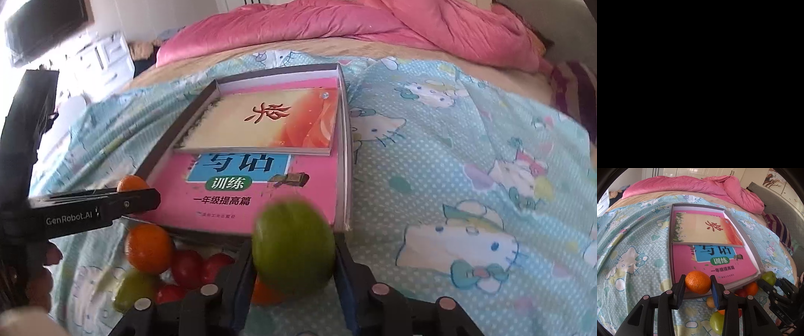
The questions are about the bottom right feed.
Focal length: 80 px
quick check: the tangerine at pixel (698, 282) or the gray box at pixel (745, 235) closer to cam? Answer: The tangerine.
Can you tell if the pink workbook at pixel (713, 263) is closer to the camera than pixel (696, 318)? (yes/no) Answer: No.
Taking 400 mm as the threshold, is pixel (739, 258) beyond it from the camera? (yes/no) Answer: No.
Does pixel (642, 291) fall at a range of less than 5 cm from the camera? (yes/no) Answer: No.
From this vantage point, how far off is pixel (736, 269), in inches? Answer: 7.0 in.
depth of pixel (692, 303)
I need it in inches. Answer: 5.0 in.
